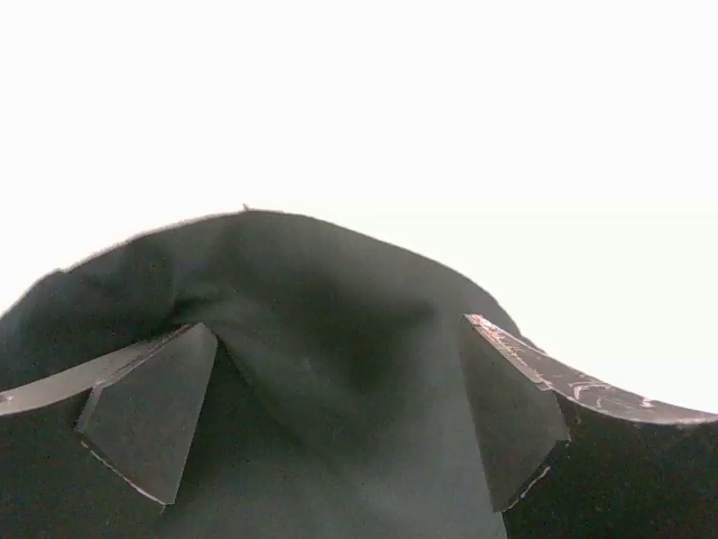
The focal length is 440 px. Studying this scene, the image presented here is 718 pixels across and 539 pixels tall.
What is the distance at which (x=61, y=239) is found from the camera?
130mm

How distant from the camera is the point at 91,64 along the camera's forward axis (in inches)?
5.07

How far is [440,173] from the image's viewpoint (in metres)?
0.189

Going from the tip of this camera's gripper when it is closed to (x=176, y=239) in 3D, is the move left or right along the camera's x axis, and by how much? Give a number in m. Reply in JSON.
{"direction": "left", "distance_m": 0.046}

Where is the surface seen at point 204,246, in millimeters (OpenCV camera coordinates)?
(-45, -8, 136)

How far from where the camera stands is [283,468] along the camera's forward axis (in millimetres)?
176

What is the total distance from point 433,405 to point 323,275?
0.261 ft

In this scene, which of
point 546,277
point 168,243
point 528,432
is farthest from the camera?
point 546,277

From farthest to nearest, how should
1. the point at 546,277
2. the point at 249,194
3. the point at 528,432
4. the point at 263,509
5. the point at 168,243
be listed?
1. the point at 546,277
2. the point at 263,509
3. the point at 249,194
4. the point at 168,243
5. the point at 528,432

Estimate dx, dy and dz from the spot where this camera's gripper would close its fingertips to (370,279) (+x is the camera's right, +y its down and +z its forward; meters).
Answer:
(0.013, -0.015, 0.010)

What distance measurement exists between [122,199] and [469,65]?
0.486ft

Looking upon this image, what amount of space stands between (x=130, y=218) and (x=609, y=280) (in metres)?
0.248

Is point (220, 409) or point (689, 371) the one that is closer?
point (220, 409)

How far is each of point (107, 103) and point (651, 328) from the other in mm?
312

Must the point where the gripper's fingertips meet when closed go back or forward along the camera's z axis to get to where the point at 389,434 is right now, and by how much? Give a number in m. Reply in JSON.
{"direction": "forward", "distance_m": 0.035}

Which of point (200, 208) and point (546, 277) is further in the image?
point (546, 277)

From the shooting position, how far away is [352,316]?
162 millimetres

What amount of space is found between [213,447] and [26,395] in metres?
0.093

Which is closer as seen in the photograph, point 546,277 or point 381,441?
point 381,441

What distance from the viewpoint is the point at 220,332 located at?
148 mm

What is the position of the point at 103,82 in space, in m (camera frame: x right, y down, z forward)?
(-0.074, -0.057, 0.131)

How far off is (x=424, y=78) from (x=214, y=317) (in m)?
0.125

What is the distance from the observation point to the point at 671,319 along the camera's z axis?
0.925 feet

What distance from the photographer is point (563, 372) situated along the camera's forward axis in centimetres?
9.2

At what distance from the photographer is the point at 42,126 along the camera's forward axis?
12.5 centimetres

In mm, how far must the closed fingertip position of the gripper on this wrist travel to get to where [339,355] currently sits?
23

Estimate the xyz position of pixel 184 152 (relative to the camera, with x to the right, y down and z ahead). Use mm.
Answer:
(-54, -40, 143)
